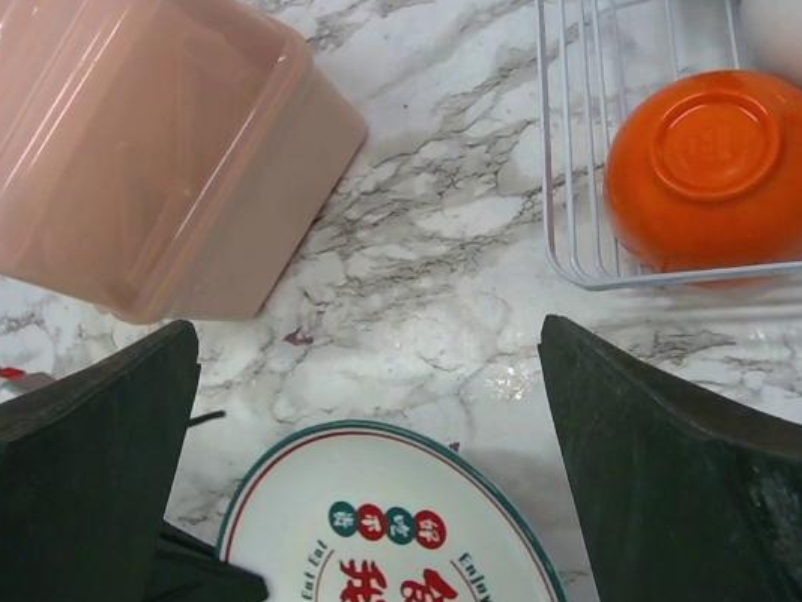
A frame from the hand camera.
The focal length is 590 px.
Query: left or right of the gripper, the rack near 643,24?
Result: right
Query: Distance the end effector must still advance to come level with the rack near 643,24?
Result: 27.1cm
